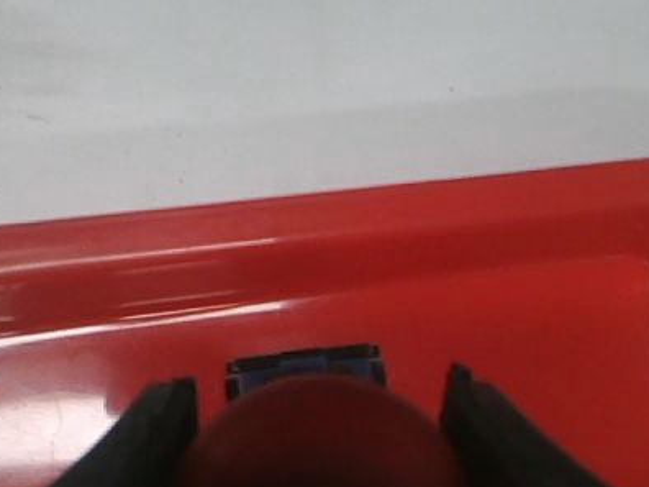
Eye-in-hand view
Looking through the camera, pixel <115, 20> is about 25 cm away.
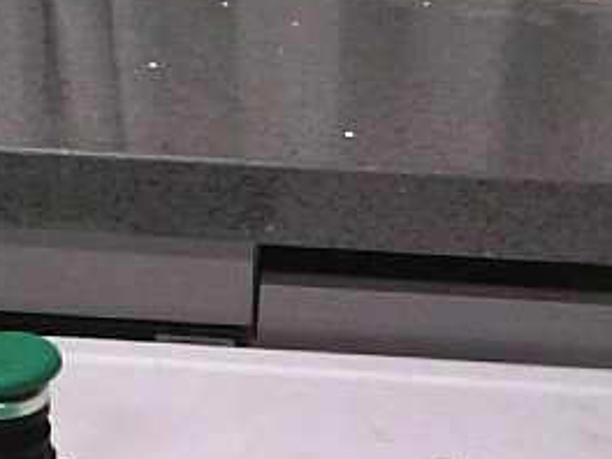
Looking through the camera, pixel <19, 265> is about 55 cm away.
